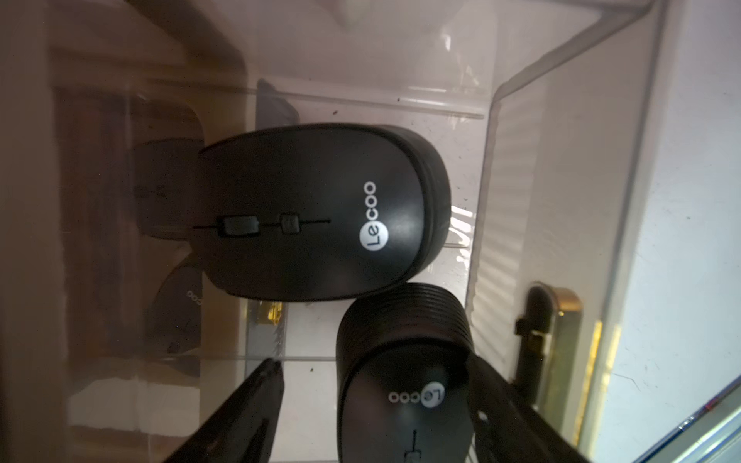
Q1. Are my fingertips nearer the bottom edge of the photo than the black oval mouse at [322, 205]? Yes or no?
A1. Yes.

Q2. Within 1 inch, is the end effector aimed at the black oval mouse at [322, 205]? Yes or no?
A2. no

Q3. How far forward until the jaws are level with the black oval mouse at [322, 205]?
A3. 1.8 centimetres along the approach axis.

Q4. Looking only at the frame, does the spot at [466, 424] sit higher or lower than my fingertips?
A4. The spot at [466, 424] is lower in the frame.

